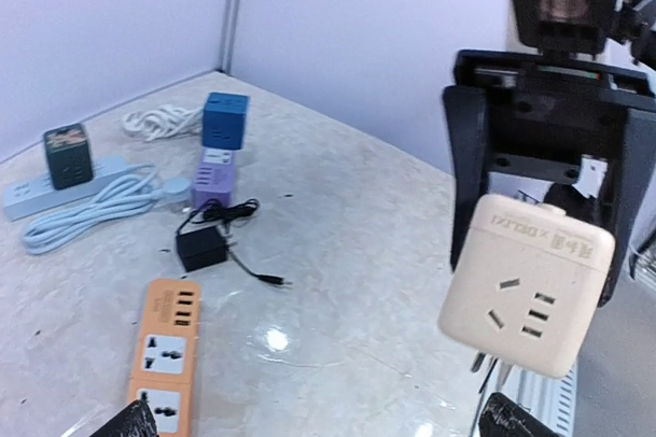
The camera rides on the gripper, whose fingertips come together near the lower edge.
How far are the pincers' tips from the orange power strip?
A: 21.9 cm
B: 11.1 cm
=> A
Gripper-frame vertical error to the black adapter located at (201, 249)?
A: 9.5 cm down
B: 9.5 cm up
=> A
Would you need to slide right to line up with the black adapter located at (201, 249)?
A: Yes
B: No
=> B
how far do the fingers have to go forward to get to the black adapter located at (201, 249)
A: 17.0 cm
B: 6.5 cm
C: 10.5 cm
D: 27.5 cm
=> D
